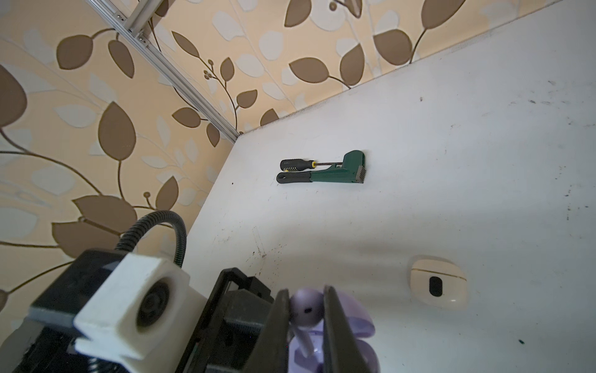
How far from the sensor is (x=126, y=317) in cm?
8.6

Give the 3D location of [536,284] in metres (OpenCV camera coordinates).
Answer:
(0.226, 0.092, 0.201)

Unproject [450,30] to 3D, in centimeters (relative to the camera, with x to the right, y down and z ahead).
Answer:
(31.8, -30.5, 44.7)

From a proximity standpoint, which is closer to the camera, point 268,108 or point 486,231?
point 486,231

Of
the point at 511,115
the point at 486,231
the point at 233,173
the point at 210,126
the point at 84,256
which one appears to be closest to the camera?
the point at 84,256

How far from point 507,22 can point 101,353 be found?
702mm

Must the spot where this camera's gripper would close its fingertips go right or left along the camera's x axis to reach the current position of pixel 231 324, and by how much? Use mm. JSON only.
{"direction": "left", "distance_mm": 51}

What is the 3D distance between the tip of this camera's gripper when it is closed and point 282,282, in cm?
28.9

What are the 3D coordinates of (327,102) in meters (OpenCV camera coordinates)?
(0.072, -0.217, 0.608)

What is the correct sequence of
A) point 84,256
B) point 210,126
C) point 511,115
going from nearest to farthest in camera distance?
point 84,256, point 511,115, point 210,126

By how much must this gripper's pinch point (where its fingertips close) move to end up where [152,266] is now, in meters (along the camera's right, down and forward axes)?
(-0.071, -0.014, 0.003)

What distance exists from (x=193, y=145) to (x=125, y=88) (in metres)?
0.230

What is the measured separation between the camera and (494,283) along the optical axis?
0.217m

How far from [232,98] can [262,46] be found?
0.231m

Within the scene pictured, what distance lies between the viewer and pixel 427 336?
0.732ft

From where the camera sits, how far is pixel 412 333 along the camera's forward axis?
0.231m

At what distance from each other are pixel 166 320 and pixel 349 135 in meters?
0.438

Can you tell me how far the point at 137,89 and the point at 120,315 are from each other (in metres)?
0.762

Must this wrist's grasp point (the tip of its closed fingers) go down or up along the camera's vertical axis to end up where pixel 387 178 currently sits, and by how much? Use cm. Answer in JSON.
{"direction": "up", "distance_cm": 5.6}

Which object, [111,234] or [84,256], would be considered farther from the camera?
[111,234]

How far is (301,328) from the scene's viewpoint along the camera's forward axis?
8.6 centimetres

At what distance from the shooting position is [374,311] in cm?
26.2

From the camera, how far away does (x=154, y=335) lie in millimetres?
98

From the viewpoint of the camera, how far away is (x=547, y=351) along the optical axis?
17.8 cm

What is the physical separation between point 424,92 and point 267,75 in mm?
439

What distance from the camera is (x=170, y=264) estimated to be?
0.106 m
